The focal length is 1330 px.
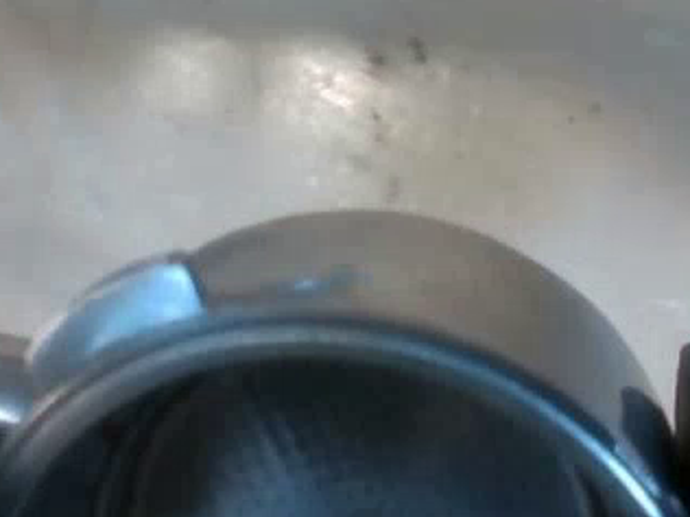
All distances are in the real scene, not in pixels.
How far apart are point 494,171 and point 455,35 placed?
25 millimetres

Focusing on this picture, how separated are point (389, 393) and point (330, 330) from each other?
2.6 centimetres

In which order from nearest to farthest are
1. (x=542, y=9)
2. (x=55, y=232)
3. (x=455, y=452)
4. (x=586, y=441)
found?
(x=586, y=441) → (x=455, y=452) → (x=542, y=9) → (x=55, y=232)

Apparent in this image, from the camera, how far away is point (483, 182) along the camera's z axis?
0.771 feet

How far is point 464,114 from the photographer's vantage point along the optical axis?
0.232 meters

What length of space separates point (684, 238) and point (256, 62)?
81mm

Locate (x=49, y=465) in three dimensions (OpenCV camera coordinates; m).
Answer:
(-0.022, 0.016, 0.101)

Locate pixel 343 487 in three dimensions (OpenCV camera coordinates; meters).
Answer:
(0.000, 0.021, 0.125)

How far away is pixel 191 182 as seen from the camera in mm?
249

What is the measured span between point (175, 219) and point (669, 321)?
9.2 cm

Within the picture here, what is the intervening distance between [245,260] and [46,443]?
0.075ft

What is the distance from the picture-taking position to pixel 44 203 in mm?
259

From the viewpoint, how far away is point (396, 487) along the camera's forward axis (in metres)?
0.124

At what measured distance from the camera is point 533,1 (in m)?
0.222

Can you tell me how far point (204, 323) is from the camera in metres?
0.099

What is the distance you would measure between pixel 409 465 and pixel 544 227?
0.118 meters

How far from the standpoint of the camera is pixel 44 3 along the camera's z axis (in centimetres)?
24.4

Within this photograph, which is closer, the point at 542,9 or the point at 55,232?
the point at 542,9

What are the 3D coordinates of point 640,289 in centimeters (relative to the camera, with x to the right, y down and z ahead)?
(5.2, 0.5, 23.5)

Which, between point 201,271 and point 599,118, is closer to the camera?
point 201,271

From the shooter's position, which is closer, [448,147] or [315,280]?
[315,280]

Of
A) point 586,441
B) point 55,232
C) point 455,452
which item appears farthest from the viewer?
point 55,232

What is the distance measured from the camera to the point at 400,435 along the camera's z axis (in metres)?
0.123
